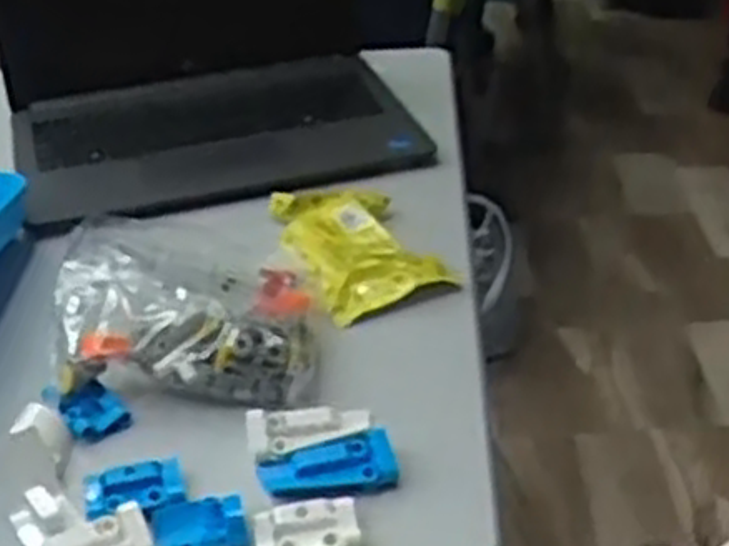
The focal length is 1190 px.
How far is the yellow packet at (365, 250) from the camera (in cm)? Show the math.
Opposite edges: (271, 196), (460, 284)
True size ≈ 14.5 cm
Size in pixels = √((460 - 271)² + (284 - 196)²) = 208 px
Distance from the camera = focal length · true size / size in pixels = 1190 · 14.5 / 208 = 83.0 cm
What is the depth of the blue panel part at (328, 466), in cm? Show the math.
Opposite edges: (264, 489), (394, 450)
True size ≈ 7.1 cm
Size in pixels = √((394 - 264)² + (489 - 450)²) = 136 px
Distance from the camera = focal length · true size / size in pixels = 1190 · 7.1 / 136 = 62.1 cm
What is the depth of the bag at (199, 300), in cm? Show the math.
Opposite edges: (54, 313), (314, 335)
True size ≈ 16.0 cm
Size in pixels = √((314 - 54)² + (335 - 313)²) = 261 px
Distance from the camera = focal length · true size / size in pixels = 1190 · 16.0 / 261 = 73.0 cm
